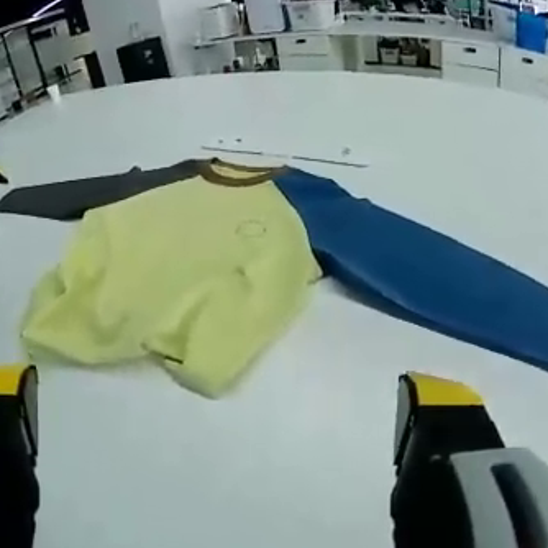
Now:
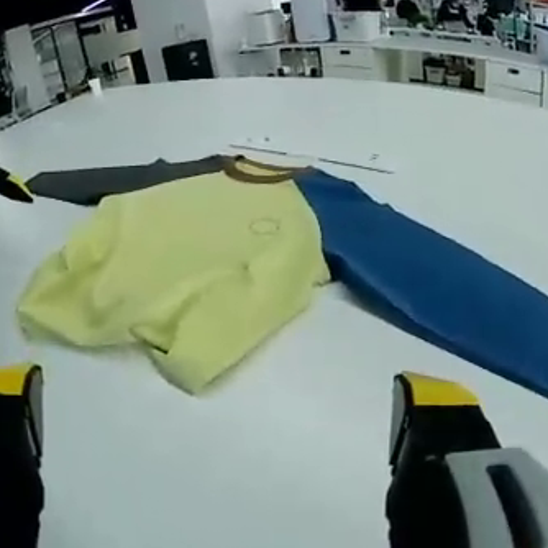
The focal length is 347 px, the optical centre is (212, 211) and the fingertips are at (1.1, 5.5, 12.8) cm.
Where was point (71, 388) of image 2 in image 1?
[84, 404]
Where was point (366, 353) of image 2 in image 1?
[367, 346]
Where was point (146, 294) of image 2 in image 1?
[150, 308]
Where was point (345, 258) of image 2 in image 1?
[333, 254]
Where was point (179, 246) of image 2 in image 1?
[171, 256]
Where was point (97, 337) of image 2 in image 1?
[107, 354]
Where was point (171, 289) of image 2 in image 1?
[174, 300]
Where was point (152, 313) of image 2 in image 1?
[160, 325]
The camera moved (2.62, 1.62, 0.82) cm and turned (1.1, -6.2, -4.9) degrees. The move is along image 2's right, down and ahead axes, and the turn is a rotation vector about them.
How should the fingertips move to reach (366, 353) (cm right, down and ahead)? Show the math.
Same point in image 1: (367, 346)
Lens distortion: large, but it has little effect on this depth
Corrected for the turn = (367, 346) rotated by (-1.1, 6.2, 4.9) degrees = (402, 377)
Parallax in x = 402 - 366 = 36 px
Pixels from centre = 402 - 212 = 190 px
Depth = (focal length × move right - pixels from centre × move ahead) / parallax = (347 × 2.62 - 190 × 0.82) / 36 = (909.14 - 155.8) / 36 = 753.34 / 36 = 20.9 cm
Right of the camera ≈ 10.7 cm
Down from the camera ≈ 9.9 cm
Offset = (right, down, depth) - fingertips = (10.7, 9.9, 20.9) - (1.1, 5.5, 12.8) = (9.6, 4.4, 8.1) cm
If I closed now, would that point be between the fingertips? no
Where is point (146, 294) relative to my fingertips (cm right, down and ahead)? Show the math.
Same point in image 1: (150, 308)
Lens distortion: small
Corrected for the turn = (150, 308) rotated by (-1.1, 6.2, 4.9) degrees = (180, 310)
Parallax in x = 180 - 146 = 34 px
Pixels from centre = 180 - 212 = -32 px
Depth = (focal length × move right - pixels from centre × move ahead) / parallax = (347 × 2.62 - (-32) × 0.82) / 34 = (909.14 - (-26.24)) / 34 = 935.38 / 34 = 27.5 cm
Right of the camera ≈ -5.4 cm
Down from the camera ≈ 6.8 cm
Offset = (right, down, depth) - fingertips = (-5.4, 6.8, 27.5) - (1.1, 5.5, 12.8) = (-6.5, 1.3, 14.7) cm
If I closed now, would that point be between the fingertips? no
